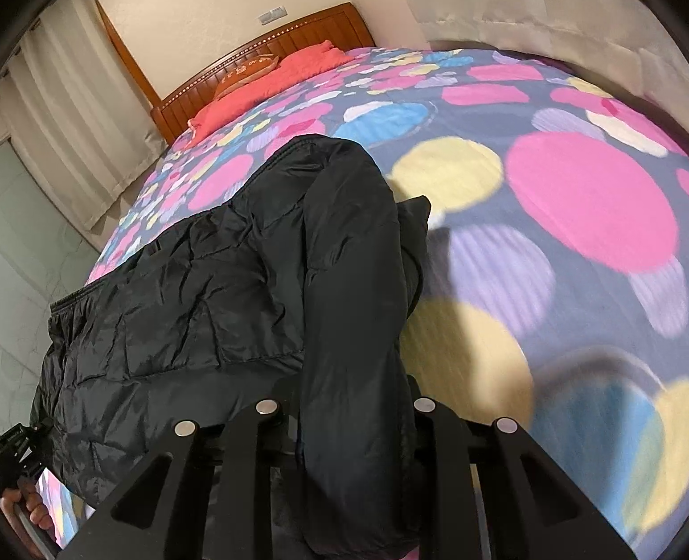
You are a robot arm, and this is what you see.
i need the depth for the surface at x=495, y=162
19.1 cm from the camera.
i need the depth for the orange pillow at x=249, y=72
98.7 cm from the camera.
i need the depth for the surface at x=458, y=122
25.0 cm from the camera.
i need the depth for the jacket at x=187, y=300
16.4 cm from the camera.
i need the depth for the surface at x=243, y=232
19.6 cm from the camera.
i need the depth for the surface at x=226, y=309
15.4 cm from the camera.
